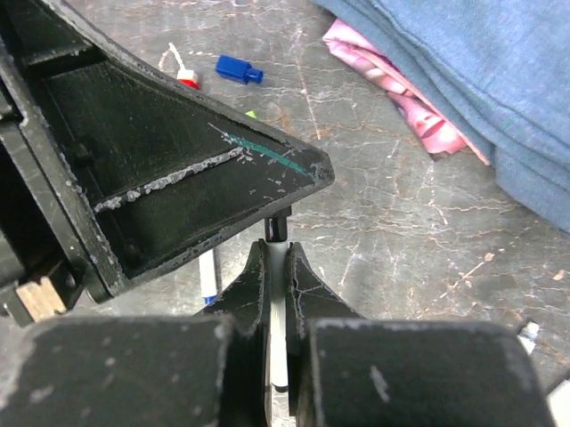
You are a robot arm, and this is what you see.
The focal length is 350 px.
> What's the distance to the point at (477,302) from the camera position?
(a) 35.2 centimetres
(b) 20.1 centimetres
b
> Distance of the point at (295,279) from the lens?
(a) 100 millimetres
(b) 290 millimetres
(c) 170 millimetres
a
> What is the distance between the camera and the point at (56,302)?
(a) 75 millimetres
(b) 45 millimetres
a
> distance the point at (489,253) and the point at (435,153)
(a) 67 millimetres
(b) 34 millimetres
a
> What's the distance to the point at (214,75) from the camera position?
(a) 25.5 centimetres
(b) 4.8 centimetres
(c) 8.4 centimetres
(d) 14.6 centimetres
a
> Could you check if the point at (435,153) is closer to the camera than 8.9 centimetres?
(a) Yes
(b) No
b
